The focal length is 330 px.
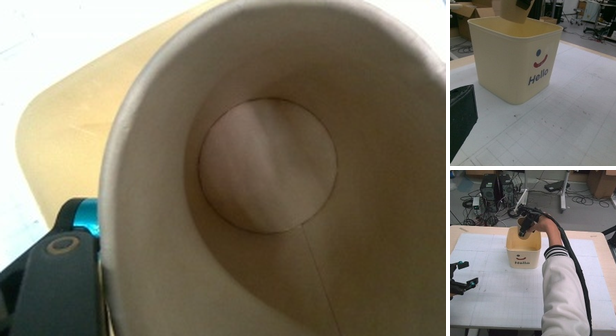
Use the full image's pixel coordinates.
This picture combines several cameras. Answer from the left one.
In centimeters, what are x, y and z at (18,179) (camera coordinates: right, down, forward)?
(-17.1, 1.0, 28.0)

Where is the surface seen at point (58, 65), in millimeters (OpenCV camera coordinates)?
(-141, -88, 283)

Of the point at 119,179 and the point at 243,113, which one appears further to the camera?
the point at 243,113

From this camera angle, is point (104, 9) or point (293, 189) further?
point (104, 9)

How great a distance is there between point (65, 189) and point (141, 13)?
0.188m

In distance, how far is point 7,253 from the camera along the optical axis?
279 millimetres

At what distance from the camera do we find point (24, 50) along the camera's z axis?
0.284 m

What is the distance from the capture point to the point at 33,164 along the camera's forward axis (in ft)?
0.471

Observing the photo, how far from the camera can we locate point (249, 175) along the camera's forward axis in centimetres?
16.1

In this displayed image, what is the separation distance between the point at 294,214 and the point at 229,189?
0.036 meters

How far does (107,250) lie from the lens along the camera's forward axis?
0.061 metres

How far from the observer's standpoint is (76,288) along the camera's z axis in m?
0.055

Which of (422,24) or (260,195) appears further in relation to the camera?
(422,24)

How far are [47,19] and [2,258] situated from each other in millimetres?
206

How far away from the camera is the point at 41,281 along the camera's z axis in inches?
2.27

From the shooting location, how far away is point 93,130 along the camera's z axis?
7.23 inches

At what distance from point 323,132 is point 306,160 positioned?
0.052ft
